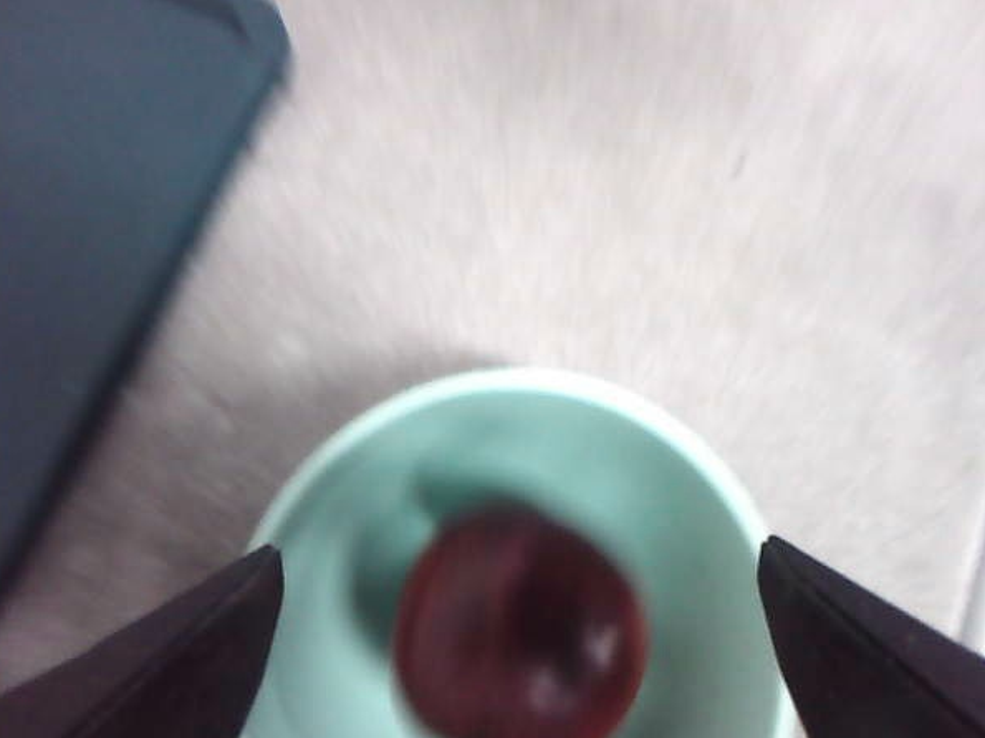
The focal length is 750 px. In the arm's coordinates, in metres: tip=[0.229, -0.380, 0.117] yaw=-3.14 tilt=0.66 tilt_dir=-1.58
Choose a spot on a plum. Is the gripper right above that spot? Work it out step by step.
Plum: pixel (522, 637)
Where the gripper would land: (527, 575)
Error right in the image ≈ -0.001 m
Error up in the image ≈ -0.012 m
Image right, in the arm's axes = (cos(yaw), sin(yaw)) = (cos(-3.14), sin(-3.14)) = (-1.000, -0.002)
Image up, in the arm's axes = (-sin(yaw), cos(yaw)) = (0.002, -1.000)
Move = error right × image right + error up × image up = -0.001 × (-1.000, -0.002) + (-0.012) × (0.002, -1.000) = (0.001, 0.012) m
Target = tip + move = (0.229, -0.380) + (0.001, 0.012) = (0.230, -0.368) m
Distance to move = √(0.001² + 0.012²) = 0.012 m
Lined up (within 0.02 m)? 0.012 < 0.02, so yes
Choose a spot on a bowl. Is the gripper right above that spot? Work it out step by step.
Bowl: pixel (702, 497)
Where the gripper would land: (527, 575)
Error right in the image ≈ 0.041 m
Error up in the image ≈ 0.018 m
Image right, in the arm's axes = (cos(yaw), sin(yaw)) = (cos(-3.14), sin(-3.14)) = (-1.000, -0.002)
Image up, in the arm's axes = (-sin(yaw), cos(yaw)) = (0.002, -1.000)
Move = error right × image right + error up × image up = 0.041 × (-1.000, -0.002) + 0.018 × (0.002, -1.000) = (-0.041, -0.018) m
Target = tip + move = (0.229, -0.380) + (-0.041, -0.018) = (0.188, -0.398) m
Distance to move = √((-0.041)² + (-0.018)²) = 0.045 m
Lined up (within 0.02 m)? 0.045 ≥ 0.02, so no
